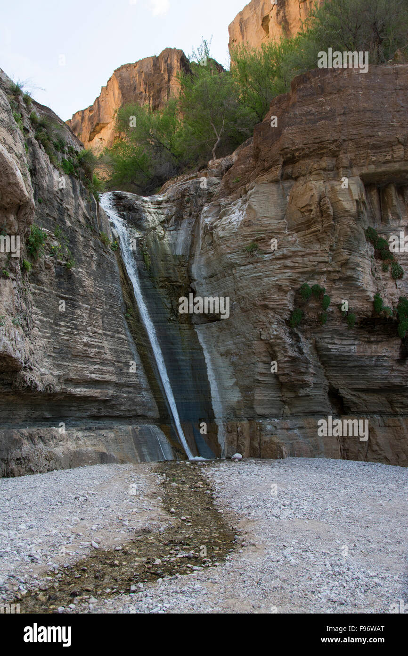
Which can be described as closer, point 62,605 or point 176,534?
point 62,605

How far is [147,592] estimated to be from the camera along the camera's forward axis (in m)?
4.82

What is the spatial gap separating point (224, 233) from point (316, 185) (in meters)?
3.90

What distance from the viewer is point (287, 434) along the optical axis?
14.5 metres

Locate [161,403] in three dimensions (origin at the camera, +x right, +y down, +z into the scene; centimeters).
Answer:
(-151, 271, 1496)

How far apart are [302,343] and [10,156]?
10792mm

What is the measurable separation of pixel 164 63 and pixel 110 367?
40.4 metres

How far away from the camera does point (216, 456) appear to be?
14938mm

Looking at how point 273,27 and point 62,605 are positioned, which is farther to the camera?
point 273,27

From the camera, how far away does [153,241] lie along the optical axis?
61.7ft

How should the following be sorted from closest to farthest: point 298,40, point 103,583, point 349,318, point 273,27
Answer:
point 103,583, point 349,318, point 298,40, point 273,27

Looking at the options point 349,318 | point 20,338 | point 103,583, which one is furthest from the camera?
point 349,318

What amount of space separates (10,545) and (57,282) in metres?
8.65

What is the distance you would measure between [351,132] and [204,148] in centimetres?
1400

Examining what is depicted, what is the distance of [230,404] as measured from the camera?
613 inches

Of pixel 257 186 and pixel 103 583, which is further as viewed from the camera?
pixel 257 186

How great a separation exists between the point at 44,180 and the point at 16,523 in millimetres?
10636

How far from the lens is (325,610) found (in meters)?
4.33

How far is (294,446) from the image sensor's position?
47.0 feet

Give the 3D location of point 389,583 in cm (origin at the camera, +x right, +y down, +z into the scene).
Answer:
(219, 301, 493)

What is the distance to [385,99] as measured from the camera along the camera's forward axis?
15.6 m

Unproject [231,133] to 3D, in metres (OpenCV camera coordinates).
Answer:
(1.75, -12.57, 27.03)

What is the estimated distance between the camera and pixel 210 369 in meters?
16.5
